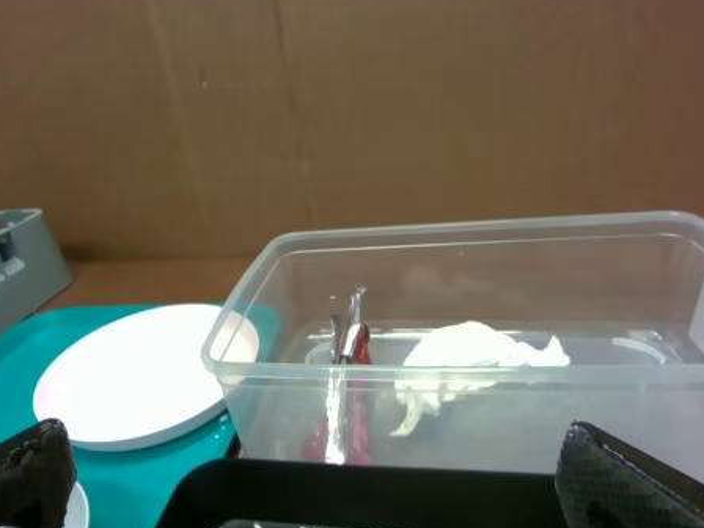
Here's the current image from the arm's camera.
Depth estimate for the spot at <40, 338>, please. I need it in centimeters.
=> Roughly 51.3 cm.
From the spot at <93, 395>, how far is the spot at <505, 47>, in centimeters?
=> Around 50.5 cm, point to point.
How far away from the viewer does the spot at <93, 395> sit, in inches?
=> The camera is 15.9 in from the spot at <93, 395>.
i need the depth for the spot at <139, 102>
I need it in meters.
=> 0.601 m or so.
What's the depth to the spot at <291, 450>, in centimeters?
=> About 30.8 cm from the camera.
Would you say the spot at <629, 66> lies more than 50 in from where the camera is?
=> Nope
